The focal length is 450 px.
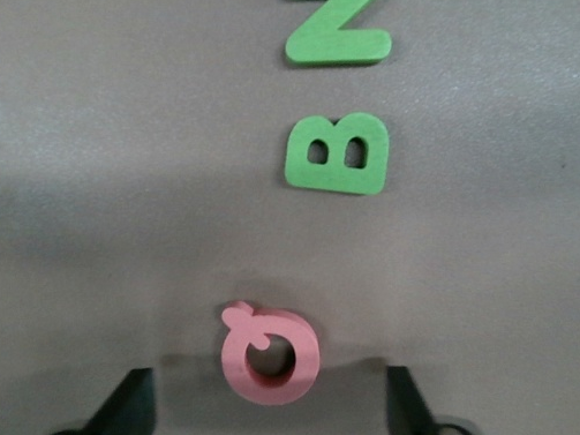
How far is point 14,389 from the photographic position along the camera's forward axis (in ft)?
0.53

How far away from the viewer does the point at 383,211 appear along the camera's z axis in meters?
0.15

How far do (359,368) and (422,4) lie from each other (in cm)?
12.1

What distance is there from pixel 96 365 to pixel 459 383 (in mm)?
128

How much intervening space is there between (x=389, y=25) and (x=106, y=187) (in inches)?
4.14

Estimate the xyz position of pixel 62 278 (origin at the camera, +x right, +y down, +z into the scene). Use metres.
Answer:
(-0.078, 0.021, 0.154)

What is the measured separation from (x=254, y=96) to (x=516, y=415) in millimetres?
142

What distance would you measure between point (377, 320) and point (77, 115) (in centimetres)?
12.1

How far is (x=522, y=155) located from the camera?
14.2 cm

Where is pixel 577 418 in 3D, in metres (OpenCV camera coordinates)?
(0.101, 0.071, 0.153)

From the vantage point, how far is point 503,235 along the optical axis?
146 millimetres

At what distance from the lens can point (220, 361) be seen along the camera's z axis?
15.6cm

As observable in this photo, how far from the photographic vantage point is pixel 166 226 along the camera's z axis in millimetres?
150

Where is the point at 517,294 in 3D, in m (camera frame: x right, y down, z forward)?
(0.077, 0.026, 0.148)

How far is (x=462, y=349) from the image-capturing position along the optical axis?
152 millimetres

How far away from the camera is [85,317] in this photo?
0.16 meters

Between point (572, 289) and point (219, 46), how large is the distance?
0.463 feet

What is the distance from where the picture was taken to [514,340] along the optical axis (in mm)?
151
